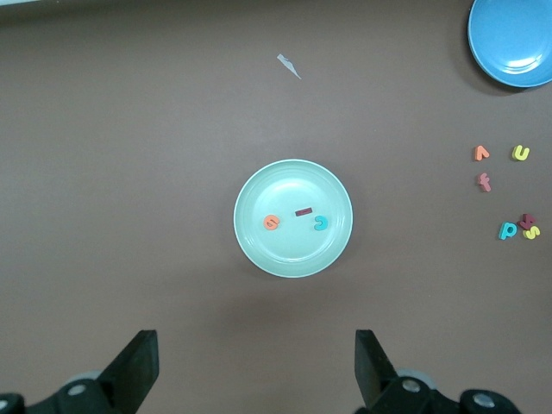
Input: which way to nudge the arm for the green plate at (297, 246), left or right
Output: right
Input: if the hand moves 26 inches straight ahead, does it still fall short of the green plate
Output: no
